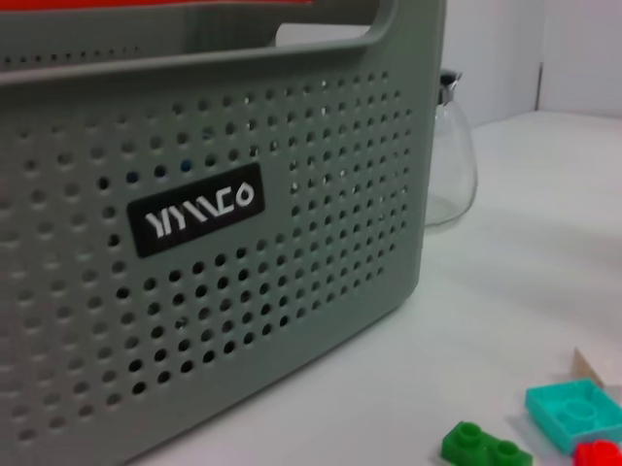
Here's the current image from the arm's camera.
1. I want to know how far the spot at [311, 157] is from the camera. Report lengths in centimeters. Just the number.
25.9
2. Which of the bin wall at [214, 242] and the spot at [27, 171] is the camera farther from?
bin wall at [214, 242]
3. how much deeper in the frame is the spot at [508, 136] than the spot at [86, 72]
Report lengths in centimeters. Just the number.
60.5
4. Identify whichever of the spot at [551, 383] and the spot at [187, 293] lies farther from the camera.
spot at [551, 383]
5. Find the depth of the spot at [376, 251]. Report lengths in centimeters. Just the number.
31.1
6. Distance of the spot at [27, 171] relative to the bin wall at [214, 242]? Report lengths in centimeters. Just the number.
7.4
